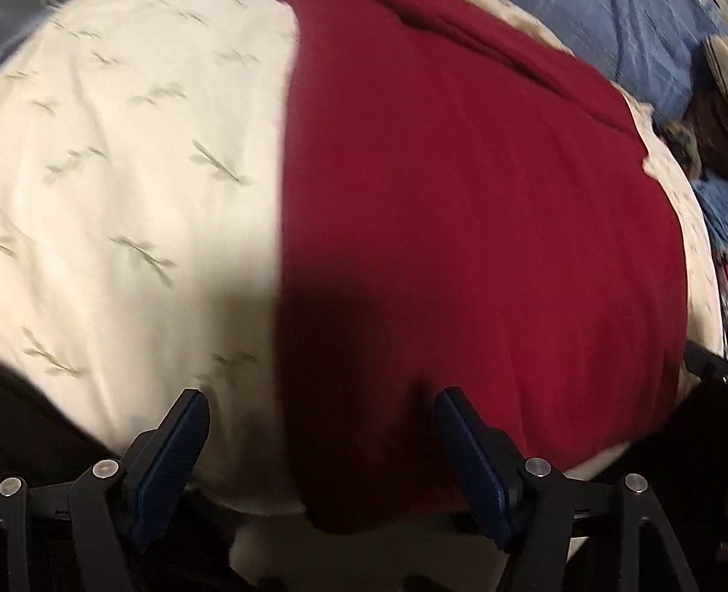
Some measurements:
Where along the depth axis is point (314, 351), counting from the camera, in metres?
0.122 metres
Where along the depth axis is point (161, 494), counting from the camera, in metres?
0.068 metres
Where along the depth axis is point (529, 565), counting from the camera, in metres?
0.047 metres
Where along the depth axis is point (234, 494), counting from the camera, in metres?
0.116 metres
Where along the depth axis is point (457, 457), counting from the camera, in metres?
0.095 metres
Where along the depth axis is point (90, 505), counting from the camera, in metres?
0.051 metres
